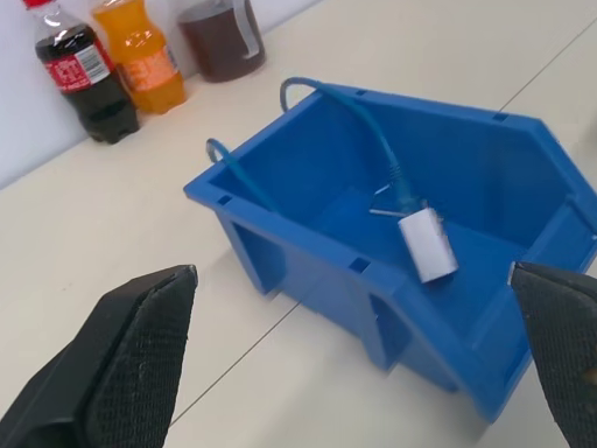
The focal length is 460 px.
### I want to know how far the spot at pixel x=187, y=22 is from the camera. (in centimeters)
That's 57.0 cm.

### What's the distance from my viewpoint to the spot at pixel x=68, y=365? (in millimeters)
64 mm from the camera.

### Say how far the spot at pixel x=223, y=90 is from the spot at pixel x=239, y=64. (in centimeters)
4.1 cm or so.

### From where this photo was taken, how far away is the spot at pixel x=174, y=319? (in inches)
The spot at pixel x=174, y=319 sits about 3.5 in away.

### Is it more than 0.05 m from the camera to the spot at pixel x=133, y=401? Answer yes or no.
Yes.

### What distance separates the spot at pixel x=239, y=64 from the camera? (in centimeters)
Roughly 59.5 cm.

